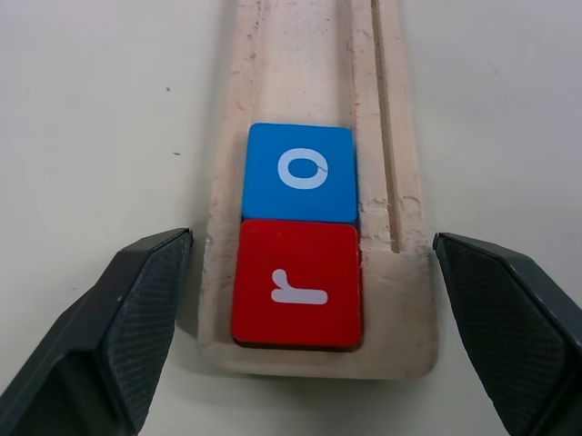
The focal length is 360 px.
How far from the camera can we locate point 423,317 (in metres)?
0.092

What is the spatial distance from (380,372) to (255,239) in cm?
4.5

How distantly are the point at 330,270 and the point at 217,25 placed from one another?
0.114 meters

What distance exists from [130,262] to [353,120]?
3.16 inches

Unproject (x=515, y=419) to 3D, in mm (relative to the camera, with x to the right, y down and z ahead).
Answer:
(43, 38, 68)

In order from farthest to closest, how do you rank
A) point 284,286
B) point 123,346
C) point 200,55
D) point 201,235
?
point 200,55 → point 201,235 → point 284,286 → point 123,346

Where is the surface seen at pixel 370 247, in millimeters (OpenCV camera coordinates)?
(22, 7, 98)

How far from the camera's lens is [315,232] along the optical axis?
0.308 ft

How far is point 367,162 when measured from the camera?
0.108m

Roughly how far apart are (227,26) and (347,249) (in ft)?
0.357

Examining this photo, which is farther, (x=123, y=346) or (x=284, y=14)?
(x=284, y=14)

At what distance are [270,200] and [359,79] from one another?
0.190 feet

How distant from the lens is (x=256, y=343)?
0.275 feet

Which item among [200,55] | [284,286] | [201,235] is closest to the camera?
[284,286]

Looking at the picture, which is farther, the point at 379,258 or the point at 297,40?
the point at 297,40

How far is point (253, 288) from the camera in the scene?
3.45 inches

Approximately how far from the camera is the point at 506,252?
7.7cm

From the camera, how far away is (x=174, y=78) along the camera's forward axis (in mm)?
133

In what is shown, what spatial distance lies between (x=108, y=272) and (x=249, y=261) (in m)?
0.033

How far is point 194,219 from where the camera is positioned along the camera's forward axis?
0.114 metres

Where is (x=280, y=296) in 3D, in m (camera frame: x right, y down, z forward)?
(-0.002, 0.019, 0.087)

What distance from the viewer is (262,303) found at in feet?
0.283

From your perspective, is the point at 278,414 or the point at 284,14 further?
the point at 284,14
